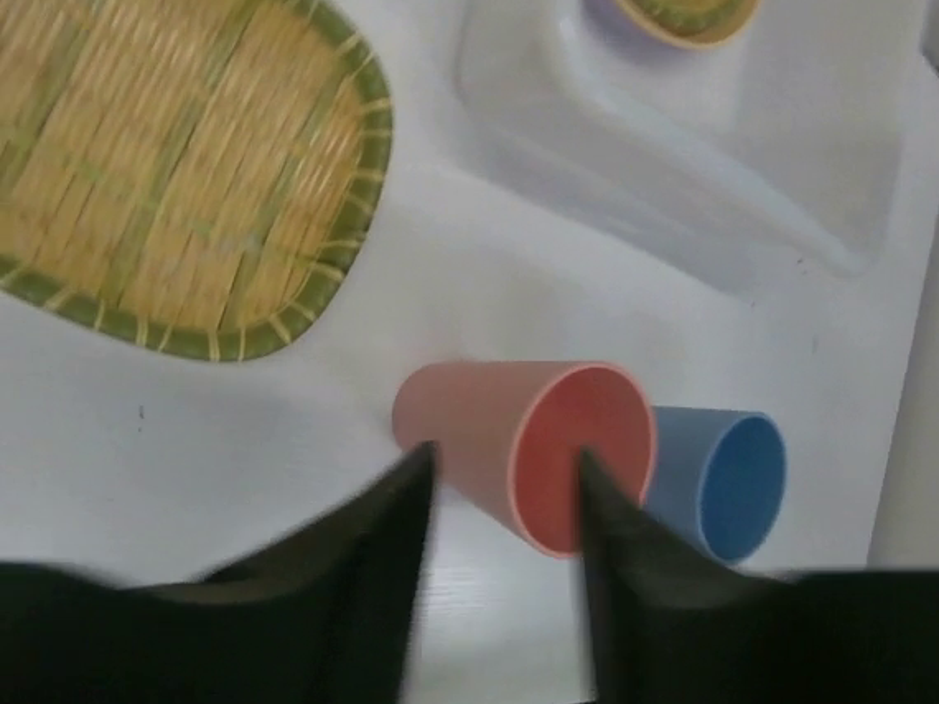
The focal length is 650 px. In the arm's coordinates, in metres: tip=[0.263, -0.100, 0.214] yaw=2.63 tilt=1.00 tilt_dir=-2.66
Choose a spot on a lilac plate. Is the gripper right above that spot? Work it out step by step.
Lilac plate: at (598, 7)
Going straight down, the gripper lands at: (237, 378)
Error right in the picture ≈ 0.220 m
Error up in the picture ≈ 0.225 m
Picture right, in the arm's axes = (cos(yaw), sin(yaw)) = (cos(2.63), sin(2.63)) = (-0.872, 0.490)
Picture up, in the arm's axes = (-sin(yaw), cos(yaw)) = (-0.490, -0.872)
Move = error right × picture right + error up × picture up = 0.220 × (-0.872, 0.490) + 0.225 × (-0.490, -0.872) = (-0.302, -0.088) m
Target = tip + move = (0.263, -0.100) + (-0.302, -0.088) = (-0.039, -0.188) m
Distance to move = √((-0.302)² + (-0.088)²) = 0.315 m
Lined up (within 0.02 m)? 0.315 ≥ 0.02, so no
